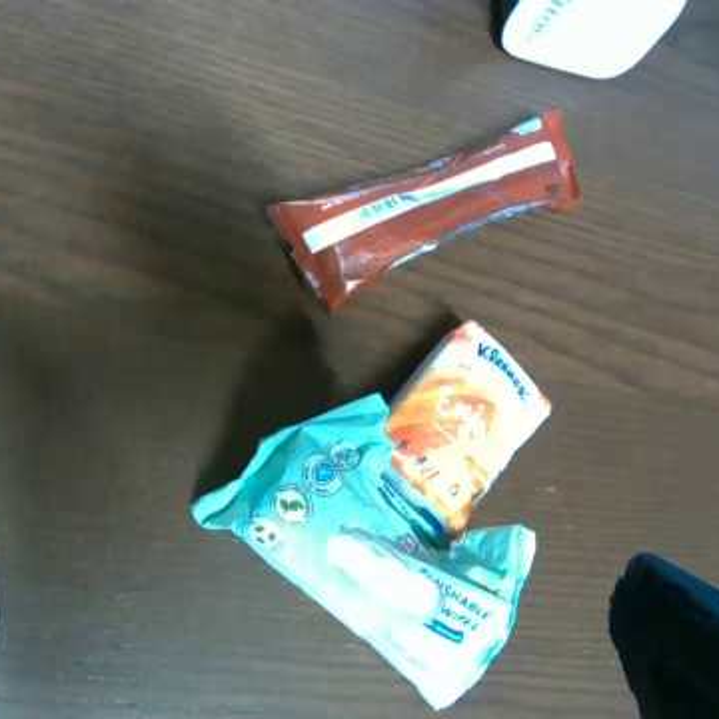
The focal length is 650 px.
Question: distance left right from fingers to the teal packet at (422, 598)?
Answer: Roughly 40mm to the right.

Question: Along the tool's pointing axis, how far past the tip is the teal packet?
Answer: Around 86mm forward.

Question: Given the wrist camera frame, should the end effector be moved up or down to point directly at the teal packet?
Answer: Down, in the camera frame.

